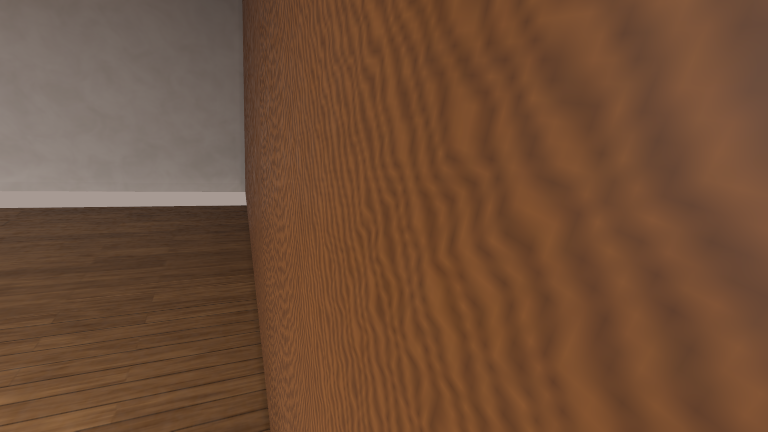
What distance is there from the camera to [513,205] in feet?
0.65

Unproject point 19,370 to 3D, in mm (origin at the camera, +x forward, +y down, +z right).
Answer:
(2061, 954, -2250)

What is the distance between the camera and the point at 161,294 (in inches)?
113.48

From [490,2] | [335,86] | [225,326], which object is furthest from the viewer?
[225,326]

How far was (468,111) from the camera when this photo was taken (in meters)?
0.23

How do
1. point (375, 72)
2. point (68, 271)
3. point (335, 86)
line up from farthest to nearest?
1. point (68, 271)
2. point (335, 86)
3. point (375, 72)

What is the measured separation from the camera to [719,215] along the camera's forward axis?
115 mm

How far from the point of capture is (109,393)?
2004 millimetres

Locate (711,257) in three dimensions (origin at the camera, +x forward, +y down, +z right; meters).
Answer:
(0.117, 0.015, 0.115)

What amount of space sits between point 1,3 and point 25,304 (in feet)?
11.58

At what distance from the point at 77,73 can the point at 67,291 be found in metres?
2.99

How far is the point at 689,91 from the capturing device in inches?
4.77

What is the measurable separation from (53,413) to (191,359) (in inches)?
27.04

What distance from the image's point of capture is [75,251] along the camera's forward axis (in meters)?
3.29

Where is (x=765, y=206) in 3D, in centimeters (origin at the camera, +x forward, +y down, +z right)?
(10.5, -0.3, 12.0)

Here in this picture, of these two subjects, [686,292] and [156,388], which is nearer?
[686,292]

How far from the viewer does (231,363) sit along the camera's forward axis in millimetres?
2322

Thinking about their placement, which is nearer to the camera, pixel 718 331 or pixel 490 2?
pixel 718 331

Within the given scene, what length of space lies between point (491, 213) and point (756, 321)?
12.6 centimetres

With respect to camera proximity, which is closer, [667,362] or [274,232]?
[667,362]

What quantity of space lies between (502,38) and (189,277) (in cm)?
358.4

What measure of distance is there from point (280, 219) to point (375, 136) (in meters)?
0.94

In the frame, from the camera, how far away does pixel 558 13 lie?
0.17 metres
